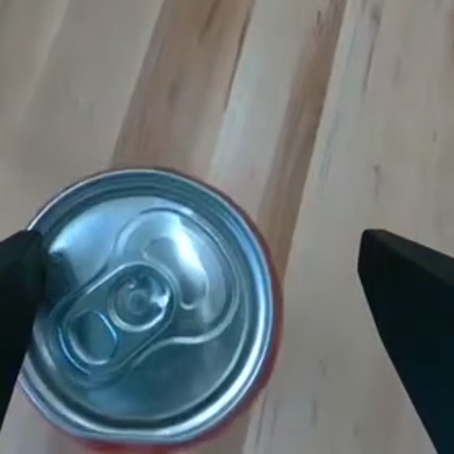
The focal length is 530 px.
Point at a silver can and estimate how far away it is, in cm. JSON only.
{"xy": [147, 363], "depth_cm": 10.4}
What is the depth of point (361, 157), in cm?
24.5
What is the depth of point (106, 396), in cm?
10.3
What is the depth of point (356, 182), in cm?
24.2
